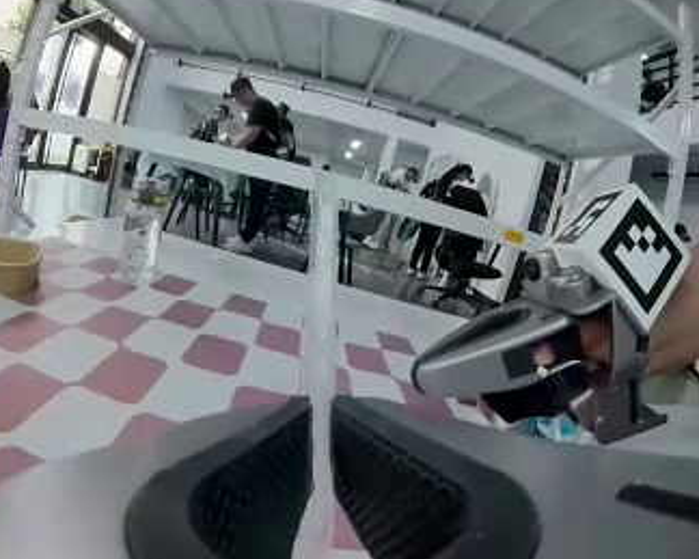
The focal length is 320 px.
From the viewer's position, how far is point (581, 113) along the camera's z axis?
0.77 metres

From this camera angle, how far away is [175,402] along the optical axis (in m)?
0.28

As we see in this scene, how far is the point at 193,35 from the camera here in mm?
909

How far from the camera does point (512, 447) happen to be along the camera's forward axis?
2.81 inches

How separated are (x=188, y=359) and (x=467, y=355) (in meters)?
0.30

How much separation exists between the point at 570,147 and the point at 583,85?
52.0 cm

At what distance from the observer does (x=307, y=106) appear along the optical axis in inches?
175.20

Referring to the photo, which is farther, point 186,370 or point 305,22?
point 305,22

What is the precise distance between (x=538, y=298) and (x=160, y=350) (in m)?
0.38

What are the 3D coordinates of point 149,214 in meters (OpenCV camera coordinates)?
(-0.320, -0.100, 0.461)

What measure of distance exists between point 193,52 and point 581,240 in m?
1.46

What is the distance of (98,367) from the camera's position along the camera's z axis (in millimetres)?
271

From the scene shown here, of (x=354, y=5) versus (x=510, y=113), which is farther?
(x=510, y=113)

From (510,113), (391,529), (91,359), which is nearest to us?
(391,529)

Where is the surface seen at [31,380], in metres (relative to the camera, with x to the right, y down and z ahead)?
(-0.281, 0.100, 0.213)

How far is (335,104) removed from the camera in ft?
14.69

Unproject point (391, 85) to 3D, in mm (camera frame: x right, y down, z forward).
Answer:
(165, -705, 1067)

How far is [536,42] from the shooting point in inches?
42.09

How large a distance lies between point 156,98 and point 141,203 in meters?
5.80

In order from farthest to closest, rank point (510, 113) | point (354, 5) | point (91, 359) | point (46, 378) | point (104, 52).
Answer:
point (104, 52) → point (510, 113) → point (354, 5) → point (91, 359) → point (46, 378)

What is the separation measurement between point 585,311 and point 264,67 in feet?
4.43

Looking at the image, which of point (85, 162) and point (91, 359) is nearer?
point (91, 359)

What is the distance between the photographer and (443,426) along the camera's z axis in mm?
86
